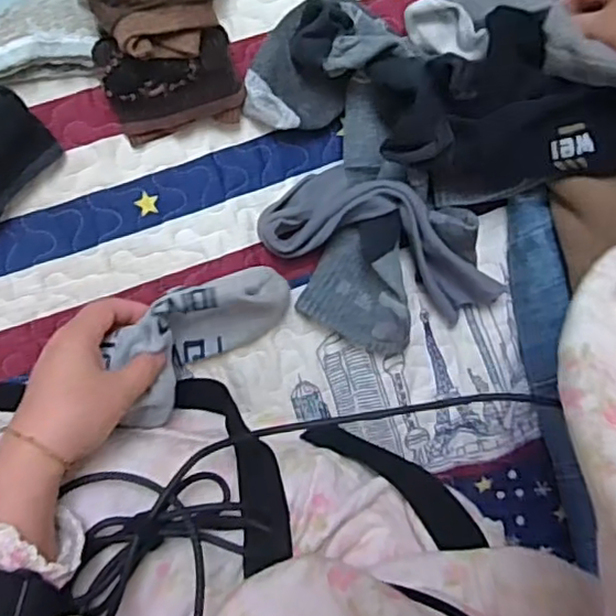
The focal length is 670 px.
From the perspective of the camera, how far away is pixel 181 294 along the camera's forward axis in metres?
0.444

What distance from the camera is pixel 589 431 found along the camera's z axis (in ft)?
0.983

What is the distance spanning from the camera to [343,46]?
444 mm

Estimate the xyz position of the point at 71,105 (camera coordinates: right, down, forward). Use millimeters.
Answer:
(-172, -147, 461)

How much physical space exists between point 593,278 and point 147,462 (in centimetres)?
29.9

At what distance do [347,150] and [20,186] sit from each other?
23.6 cm

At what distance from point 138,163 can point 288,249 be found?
12.7 centimetres

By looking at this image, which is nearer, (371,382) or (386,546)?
(386,546)

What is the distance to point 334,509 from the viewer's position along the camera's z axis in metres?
0.440

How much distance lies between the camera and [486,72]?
16.86 inches

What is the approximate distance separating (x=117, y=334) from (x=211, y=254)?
0.314 feet

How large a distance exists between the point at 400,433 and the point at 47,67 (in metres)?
0.384

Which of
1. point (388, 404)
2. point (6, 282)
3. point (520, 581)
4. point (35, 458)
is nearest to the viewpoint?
point (35, 458)

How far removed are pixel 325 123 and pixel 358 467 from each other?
249 mm

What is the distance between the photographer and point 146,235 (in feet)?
1.591

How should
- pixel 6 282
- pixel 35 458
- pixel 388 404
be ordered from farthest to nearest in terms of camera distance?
pixel 388 404, pixel 6 282, pixel 35 458

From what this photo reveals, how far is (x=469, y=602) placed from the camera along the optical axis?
41.7cm

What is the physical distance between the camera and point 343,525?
0.440 m

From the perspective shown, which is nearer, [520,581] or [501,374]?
[520,581]

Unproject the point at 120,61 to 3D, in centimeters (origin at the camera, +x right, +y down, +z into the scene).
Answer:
(-12.5, -16.4, 42.3)

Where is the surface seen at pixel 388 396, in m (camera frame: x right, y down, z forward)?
(0.060, 0.067, 0.535)

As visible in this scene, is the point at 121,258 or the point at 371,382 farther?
the point at 371,382

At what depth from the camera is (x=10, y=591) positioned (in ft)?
1.100
